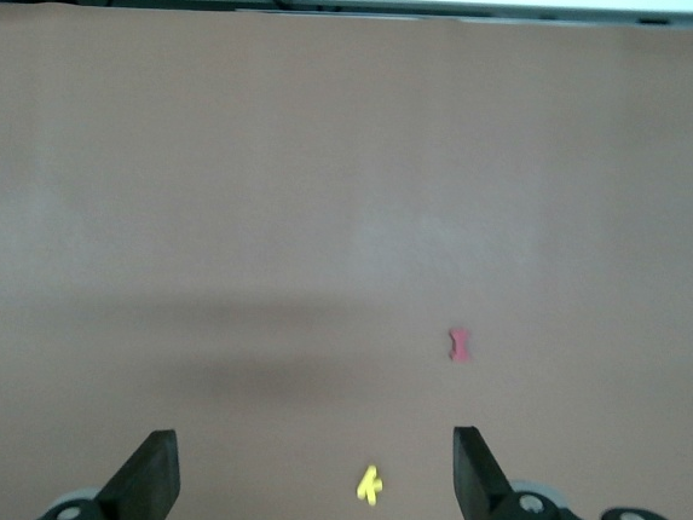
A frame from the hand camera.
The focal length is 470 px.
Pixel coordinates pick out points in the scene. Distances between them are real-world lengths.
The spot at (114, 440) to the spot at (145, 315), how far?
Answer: Around 5.4 inches
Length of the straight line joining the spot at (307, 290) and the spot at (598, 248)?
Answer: Around 12.3 inches
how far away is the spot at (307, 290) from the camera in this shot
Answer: Around 19.6 inches
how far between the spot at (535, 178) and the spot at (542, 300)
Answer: Around 5.1 inches
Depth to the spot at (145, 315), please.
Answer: Around 19.6 inches
